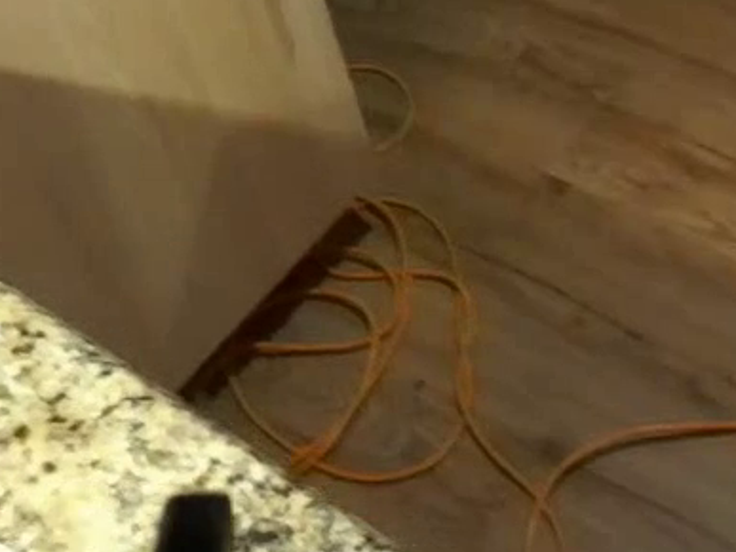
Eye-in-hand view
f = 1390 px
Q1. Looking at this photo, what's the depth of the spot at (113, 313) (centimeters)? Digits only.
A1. 138.2

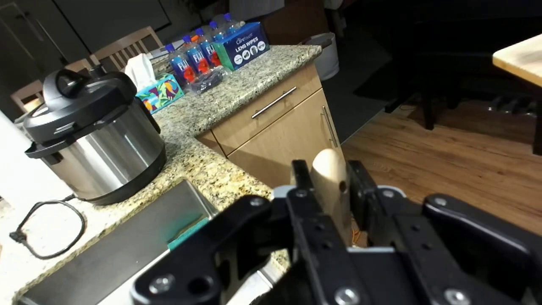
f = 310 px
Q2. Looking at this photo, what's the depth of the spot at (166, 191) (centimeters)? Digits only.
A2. 71.9

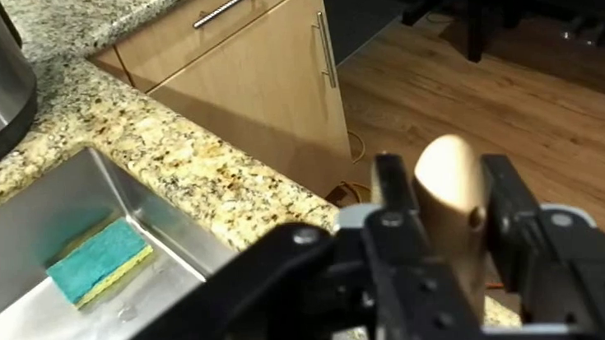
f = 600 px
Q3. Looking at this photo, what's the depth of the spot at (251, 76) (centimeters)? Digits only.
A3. 122.1

